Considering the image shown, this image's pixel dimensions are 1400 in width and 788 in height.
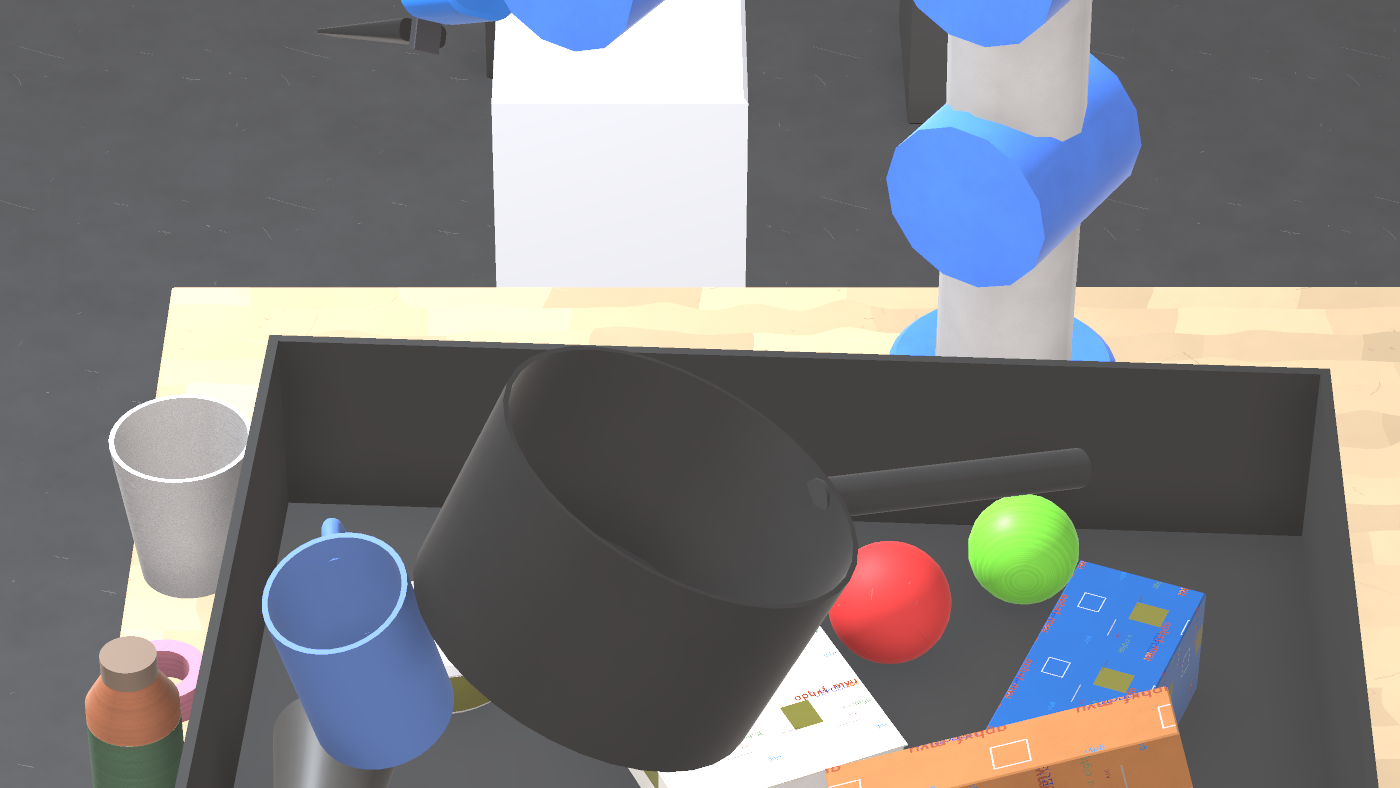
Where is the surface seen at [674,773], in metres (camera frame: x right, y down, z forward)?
(-0.014, 0.201, 2.317)

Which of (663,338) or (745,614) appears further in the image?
(663,338)

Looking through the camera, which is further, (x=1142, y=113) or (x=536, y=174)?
(x=1142, y=113)

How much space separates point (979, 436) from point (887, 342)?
199mm

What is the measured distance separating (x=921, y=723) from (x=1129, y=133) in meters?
0.376

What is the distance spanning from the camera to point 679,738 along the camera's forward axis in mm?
2185

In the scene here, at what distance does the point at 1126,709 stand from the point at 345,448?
541 mm

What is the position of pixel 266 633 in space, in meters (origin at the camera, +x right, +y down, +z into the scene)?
(-0.243, 0.134, 2.453)

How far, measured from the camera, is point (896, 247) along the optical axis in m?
4.076

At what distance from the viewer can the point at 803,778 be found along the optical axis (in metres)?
2.320

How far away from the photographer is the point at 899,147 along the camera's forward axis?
2.488 meters

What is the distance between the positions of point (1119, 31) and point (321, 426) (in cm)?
200.8

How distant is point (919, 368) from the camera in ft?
8.095

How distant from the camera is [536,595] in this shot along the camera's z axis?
7.042ft

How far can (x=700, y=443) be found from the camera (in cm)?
230.5

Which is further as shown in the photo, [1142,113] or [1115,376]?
[1142,113]

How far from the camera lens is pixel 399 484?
2535 mm
